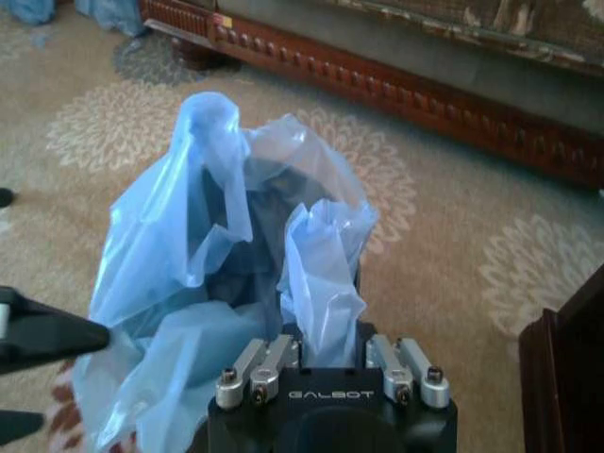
Looking at this photo, is the point at <88, 121> or the point at <195, 71> farther from where the picture was taken?

The point at <195, 71>, it's more distant.

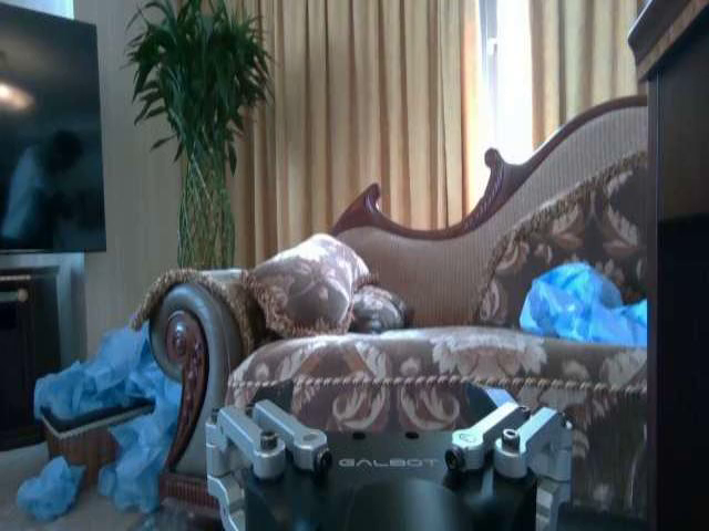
Looking at this photo, is the point at <26, 334> or the point at <369, 117> farther from where the picture was taken?

The point at <369, 117>, it's more distant.

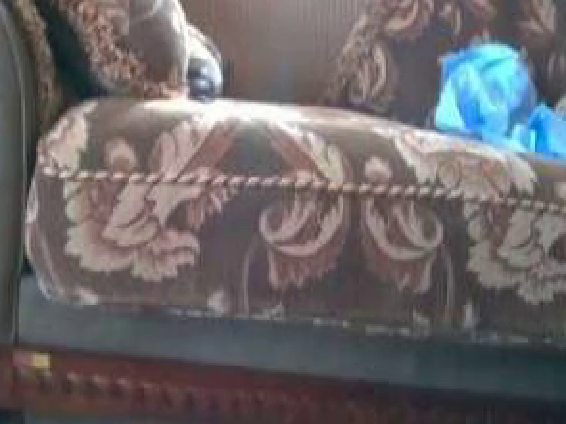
Looking at this photo, is the point at <482, 100> or the point at <465, 18> farther from where the picture was taken?

The point at <465, 18>, it's more distant.

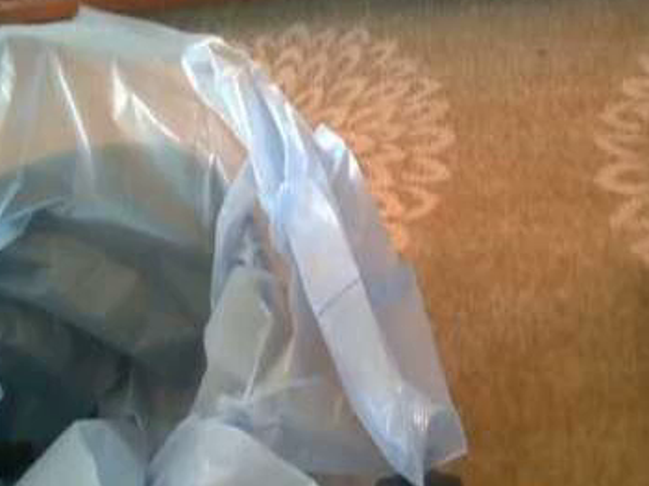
Looking at this photo, is the point at <635, 435> or the point at <544, 82> farther from where the picture was taken?

The point at <544, 82>, it's more distant.

